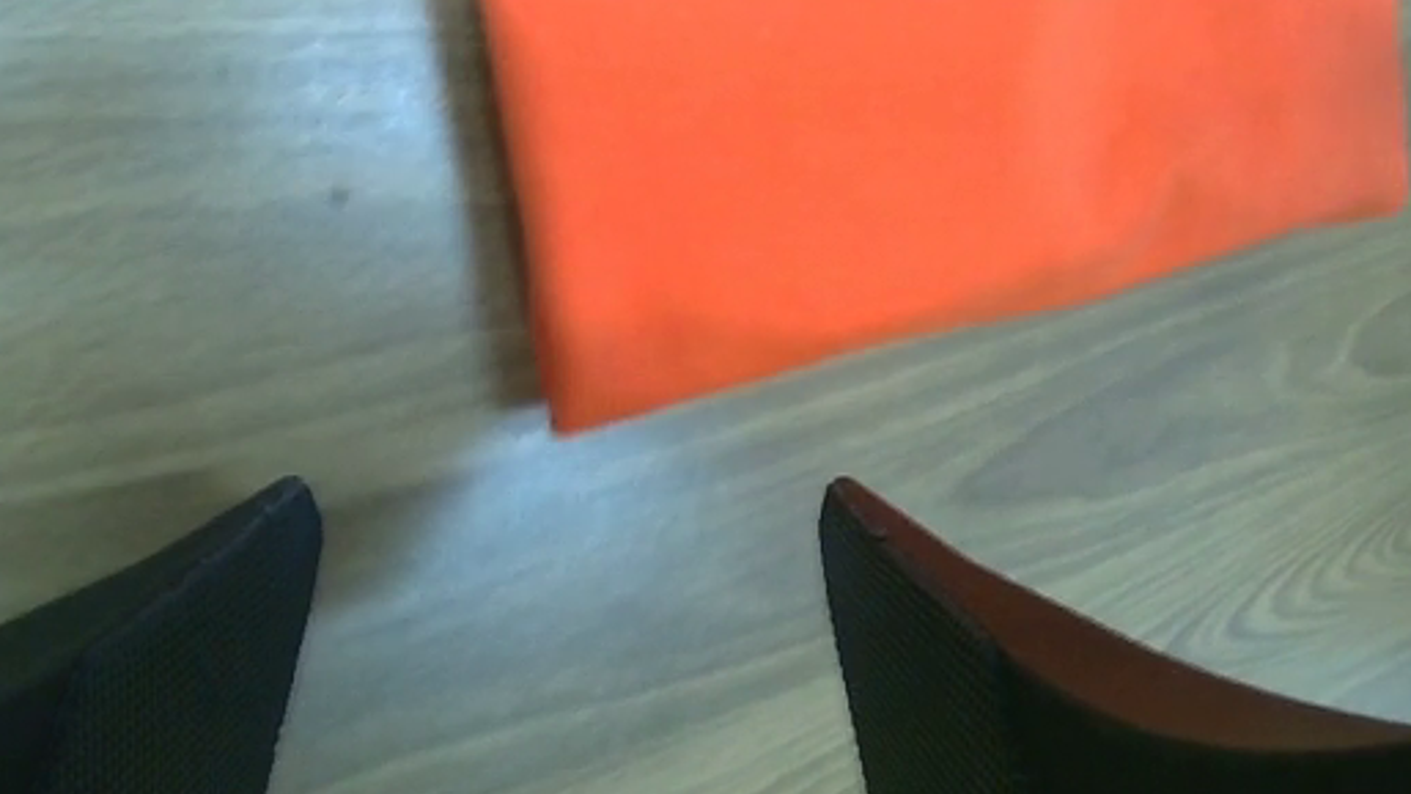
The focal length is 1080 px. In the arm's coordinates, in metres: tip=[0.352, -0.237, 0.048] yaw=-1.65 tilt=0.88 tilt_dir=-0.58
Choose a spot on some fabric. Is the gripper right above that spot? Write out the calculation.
Fabric: at (915, 12)
Spot straight below the gripper: (474, 460)
Offset right in the image: about 0.087 m
Offset up in the image: about 0.078 m
Image right, in the arm's axes = (cos(yaw), sin(yaw)) = (cos(-1.65), sin(-1.65)) = (-0.079, -0.997)
Image up, in the arm's axes = (-sin(yaw), cos(yaw)) = (0.997, -0.079)
Move = offset right * image right + offset up * image up = 0.087 * (-0.079, -0.997) + 0.078 * (0.997, -0.079) = (0.071, -0.093) m
New position = tip + move = (0.352, -0.237) + (0.071, -0.093) = (0.423, -0.330) m
Distance to move = sqrt(0.071^2 + (-0.093)^2) = 0.117 m
Lined up (within 0.02 m)? 0.117 >= 0.02, so no
